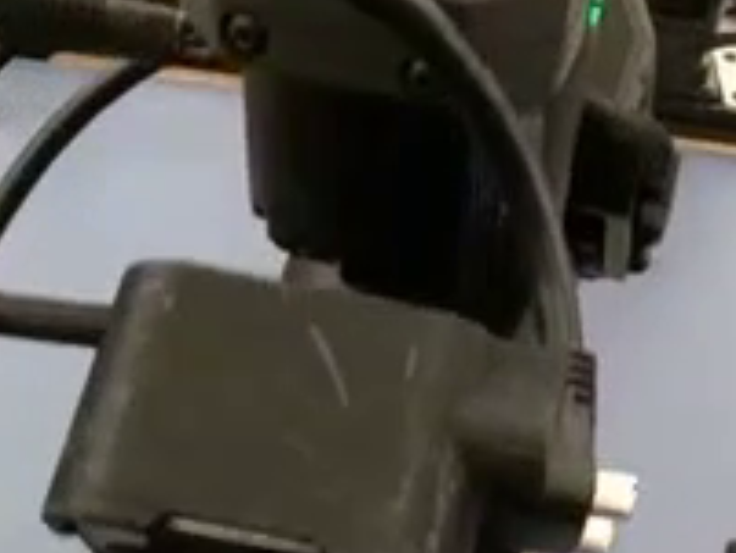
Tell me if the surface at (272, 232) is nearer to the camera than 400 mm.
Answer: Yes.
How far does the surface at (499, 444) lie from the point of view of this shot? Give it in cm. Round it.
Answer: Estimated at 14 cm.
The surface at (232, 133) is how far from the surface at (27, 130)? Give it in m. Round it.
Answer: Around 0.10 m.
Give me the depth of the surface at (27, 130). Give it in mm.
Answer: Its depth is about 638 mm.
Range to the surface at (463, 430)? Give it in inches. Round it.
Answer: Approximately 5 in.
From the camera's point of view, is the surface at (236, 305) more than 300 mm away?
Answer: No.
